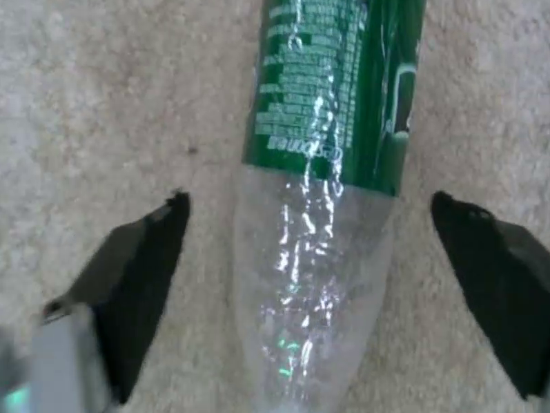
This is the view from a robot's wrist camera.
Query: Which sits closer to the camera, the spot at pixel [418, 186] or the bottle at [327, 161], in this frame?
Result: bottle at [327, 161]
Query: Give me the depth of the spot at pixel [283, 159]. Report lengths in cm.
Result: 11.0
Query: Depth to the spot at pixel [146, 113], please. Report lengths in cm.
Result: 17.5
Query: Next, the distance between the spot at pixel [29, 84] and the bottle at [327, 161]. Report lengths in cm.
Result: 16.9
